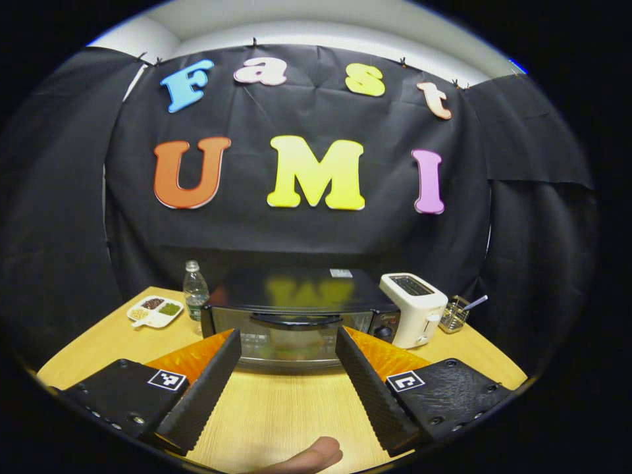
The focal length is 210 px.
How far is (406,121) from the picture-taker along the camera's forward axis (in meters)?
0.683

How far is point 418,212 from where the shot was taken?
28.48 inches

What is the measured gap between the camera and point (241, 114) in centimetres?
61.2

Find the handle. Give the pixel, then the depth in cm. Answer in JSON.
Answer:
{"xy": [296, 320], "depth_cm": 26.2}

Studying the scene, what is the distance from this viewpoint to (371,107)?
686 millimetres

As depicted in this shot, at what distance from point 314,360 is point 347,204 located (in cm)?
55.5

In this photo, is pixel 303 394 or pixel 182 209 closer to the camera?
pixel 303 394

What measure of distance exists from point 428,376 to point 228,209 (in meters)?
0.701

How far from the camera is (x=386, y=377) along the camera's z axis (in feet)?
0.245

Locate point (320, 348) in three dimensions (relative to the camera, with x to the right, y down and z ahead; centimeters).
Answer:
(1.2, 21.3, 30.9)

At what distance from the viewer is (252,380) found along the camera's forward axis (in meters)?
0.291

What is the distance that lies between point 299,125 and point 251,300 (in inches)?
26.87

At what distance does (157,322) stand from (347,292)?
0.477 m

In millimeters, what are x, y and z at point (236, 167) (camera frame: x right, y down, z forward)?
(-262, -270, 639)

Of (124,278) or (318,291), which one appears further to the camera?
(124,278)

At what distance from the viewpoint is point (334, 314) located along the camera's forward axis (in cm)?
28.2

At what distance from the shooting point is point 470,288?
73.6 centimetres
